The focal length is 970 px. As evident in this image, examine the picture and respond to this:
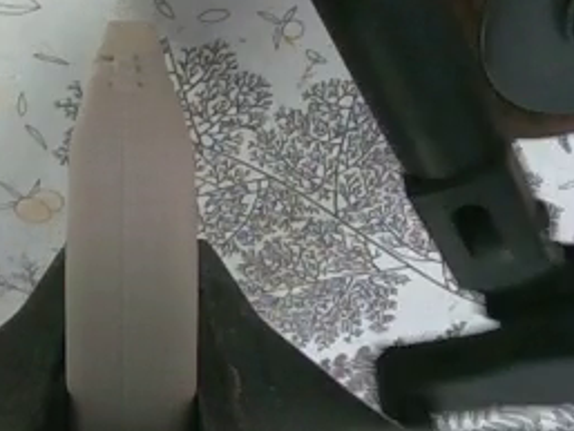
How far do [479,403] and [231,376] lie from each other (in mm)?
104

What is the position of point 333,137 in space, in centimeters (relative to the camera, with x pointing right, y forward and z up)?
(1.2, 26.5, 2.2)

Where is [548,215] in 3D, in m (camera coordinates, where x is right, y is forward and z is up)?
(0.075, 0.299, 0.001)

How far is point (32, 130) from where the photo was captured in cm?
25.0

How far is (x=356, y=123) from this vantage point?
0.263m

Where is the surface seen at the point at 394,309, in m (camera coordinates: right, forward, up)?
(0.033, 0.326, -0.030)

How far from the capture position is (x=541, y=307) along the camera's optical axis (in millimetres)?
181

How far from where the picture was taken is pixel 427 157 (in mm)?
155

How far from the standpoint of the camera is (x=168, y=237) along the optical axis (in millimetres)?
90

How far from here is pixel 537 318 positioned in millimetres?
181

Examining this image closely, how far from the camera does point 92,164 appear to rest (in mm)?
90

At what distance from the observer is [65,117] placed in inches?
9.77

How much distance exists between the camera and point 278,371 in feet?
0.295
